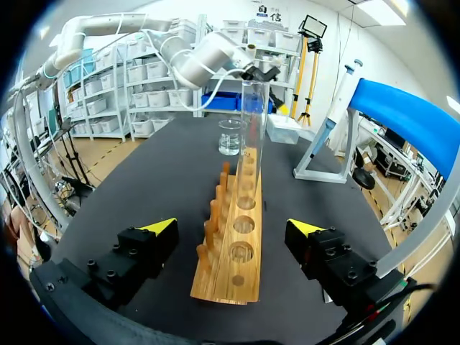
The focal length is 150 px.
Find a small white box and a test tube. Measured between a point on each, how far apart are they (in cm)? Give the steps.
Small white box: pixel (159, 98), depth ≈ 169.2 cm
Test tube: pixel (254, 95), depth ≈ 9.6 cm
Offset across the image ≈ 131.7 cm
Depth offset = 169.2 − 9.6 = 159.6 cm
Total distance = √(offset across the image² + depth offset²) = √(131.7² + 159.6²) = 206.9 cm
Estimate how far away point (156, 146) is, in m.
0.442
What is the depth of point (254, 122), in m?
0.110
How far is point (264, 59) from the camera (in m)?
1.341
